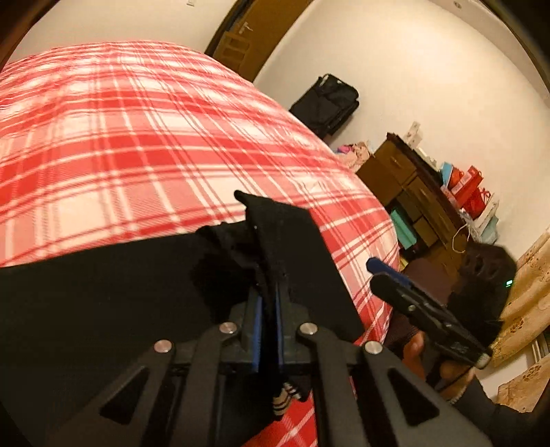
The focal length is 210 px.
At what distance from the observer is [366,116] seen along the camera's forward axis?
1.64 metres

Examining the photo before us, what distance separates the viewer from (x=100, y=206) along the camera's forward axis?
0.461 feet

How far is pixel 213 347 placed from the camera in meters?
0.06

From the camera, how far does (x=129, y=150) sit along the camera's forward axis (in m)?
0.20

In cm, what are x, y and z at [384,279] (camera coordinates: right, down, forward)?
(9.0, 3.5, 14.4)

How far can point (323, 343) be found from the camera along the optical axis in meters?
0.06

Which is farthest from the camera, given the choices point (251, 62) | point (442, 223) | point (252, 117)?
point (251, 62)

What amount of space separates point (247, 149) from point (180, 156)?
0.13m

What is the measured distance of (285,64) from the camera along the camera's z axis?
1986 millimetres

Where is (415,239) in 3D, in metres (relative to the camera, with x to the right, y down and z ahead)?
(1.079, 0.032, 1.280)

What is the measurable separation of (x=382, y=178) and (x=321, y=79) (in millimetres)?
1385

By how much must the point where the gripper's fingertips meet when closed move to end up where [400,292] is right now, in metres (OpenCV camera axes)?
(0.104, 0.010, 0.006)

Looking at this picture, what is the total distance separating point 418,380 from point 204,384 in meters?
0.07

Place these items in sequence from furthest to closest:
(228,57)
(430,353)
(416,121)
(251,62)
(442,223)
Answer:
(251,62), (228,57), (416,121), (442,223), (430,353)

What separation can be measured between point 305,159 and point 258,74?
2717 mm

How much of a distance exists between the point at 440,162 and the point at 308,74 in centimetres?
168.6

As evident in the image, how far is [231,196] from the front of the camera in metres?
0.24

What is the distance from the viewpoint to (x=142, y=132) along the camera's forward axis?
22.3cm

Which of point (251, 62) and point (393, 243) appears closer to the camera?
point (393, 243)

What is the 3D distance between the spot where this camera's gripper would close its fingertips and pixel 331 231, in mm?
211

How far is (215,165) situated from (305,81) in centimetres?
241.4

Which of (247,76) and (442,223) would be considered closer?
(442,223)

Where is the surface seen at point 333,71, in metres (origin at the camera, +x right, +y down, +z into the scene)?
(0.696, -1.740, 1.667)

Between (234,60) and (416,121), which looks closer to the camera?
(416,121)

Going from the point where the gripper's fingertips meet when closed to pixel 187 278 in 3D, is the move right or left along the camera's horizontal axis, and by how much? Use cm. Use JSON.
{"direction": "left", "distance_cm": 5.4}

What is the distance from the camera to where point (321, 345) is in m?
0.06

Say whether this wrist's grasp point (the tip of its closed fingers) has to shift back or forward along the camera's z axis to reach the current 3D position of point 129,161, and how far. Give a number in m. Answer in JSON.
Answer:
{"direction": "forward", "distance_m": 0.055}
